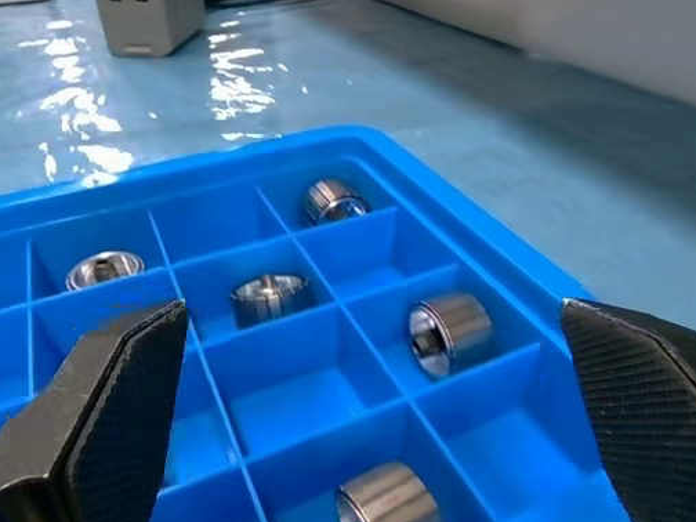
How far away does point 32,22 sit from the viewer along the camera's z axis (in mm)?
713

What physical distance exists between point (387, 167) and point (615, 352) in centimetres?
18.3

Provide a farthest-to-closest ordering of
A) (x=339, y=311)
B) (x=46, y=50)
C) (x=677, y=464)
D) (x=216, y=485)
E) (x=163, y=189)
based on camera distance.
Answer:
(x=46, y=50) → (x=163, y=189) → (x=339, y=311) → (x=216, y=485) → (x=677, y=464)

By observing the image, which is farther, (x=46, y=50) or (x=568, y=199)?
(x=46, y=50)

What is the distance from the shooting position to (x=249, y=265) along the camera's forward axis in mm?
228

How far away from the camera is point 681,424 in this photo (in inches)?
2.89

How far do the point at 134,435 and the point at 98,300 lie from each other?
0.477 feet

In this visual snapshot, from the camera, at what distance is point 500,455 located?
181 millimetres

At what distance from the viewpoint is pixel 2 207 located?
0.706ft

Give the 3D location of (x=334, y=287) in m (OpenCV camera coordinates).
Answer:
(-0.006, 0.012, 0.252)

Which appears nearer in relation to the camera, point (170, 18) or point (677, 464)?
point (677, 464)

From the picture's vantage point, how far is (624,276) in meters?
0.275

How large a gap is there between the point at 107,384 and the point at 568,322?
8.0 centimetres

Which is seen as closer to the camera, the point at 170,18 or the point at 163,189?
the point at 163,189

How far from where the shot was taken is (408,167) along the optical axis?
25.2cm

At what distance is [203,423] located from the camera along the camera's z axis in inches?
7.54

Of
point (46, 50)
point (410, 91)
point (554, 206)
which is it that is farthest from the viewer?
point (46, 50)

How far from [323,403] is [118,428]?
0.451 ft

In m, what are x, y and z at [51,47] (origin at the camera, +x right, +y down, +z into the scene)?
(-0.343, -0.248, 0.608)

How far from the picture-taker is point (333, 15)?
707 millimetres

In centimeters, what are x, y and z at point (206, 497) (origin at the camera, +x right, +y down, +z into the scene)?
(-3.8, 6.3, 14.3)

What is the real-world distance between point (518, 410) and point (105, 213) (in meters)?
0.186
